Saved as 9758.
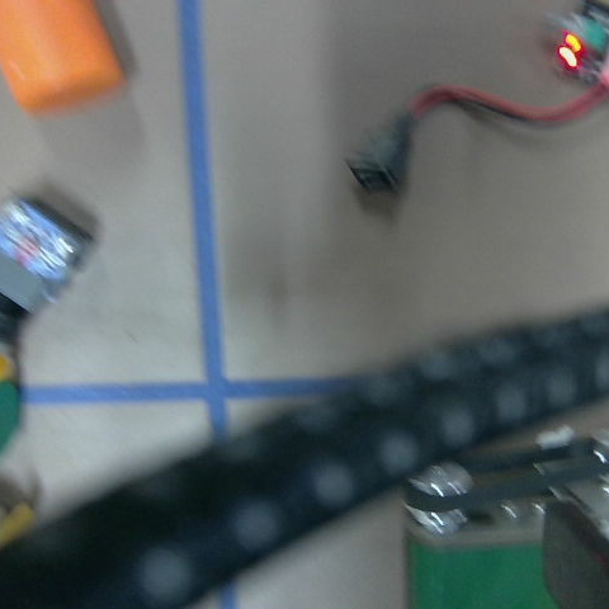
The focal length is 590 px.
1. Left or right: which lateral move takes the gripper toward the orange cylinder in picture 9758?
Left.
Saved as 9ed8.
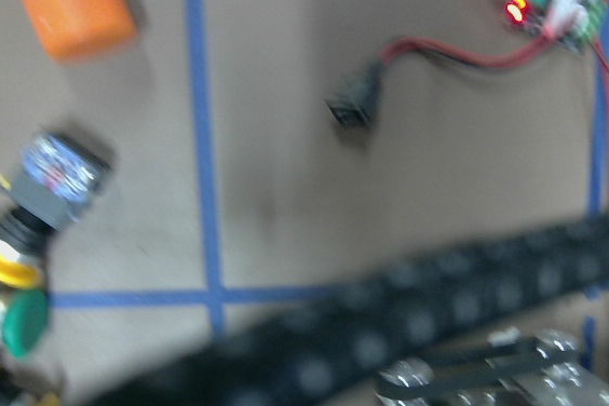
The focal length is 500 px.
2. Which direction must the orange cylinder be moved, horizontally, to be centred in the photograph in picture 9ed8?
Right.
